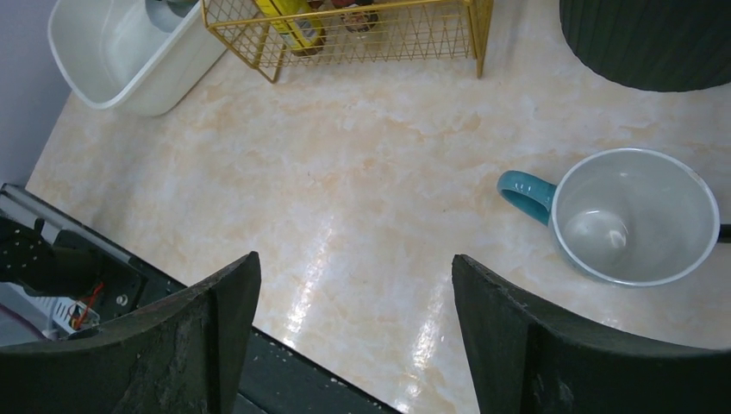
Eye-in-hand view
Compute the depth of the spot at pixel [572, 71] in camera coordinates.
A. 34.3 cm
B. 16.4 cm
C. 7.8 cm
A
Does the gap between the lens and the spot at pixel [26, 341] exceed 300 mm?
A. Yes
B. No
A
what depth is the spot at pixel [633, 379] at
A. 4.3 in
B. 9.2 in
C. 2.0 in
C
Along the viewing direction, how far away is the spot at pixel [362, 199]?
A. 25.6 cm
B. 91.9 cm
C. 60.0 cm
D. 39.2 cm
D
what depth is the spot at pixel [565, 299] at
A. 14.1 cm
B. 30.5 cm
B
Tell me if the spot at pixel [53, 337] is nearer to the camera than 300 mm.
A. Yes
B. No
B
